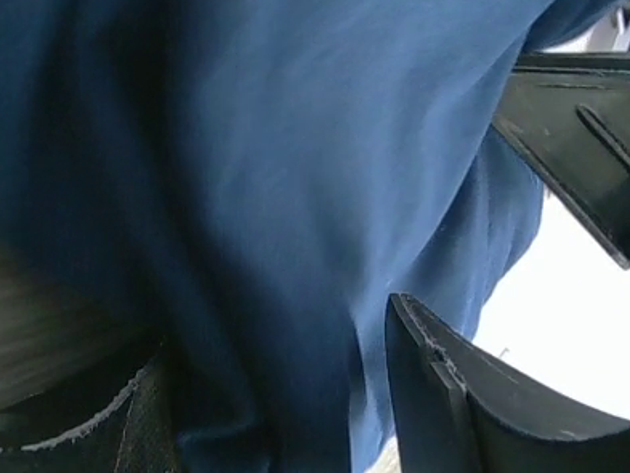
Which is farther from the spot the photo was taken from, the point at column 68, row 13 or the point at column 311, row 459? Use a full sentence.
As for the point at column 68, row 13 and the point at column 311, row 459, the farther away is the point at column 311, row 459.
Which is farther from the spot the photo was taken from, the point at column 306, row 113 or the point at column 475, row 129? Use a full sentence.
As for the point at column 306, row 113 and the point at column 475, row 129, the farther away is the point at column 475, row 129.
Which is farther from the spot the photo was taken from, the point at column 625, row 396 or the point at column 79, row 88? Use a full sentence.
As for the point at column 625, row 396 and the point at column 79, row 88, the farther away is the point at column 625, row 396.
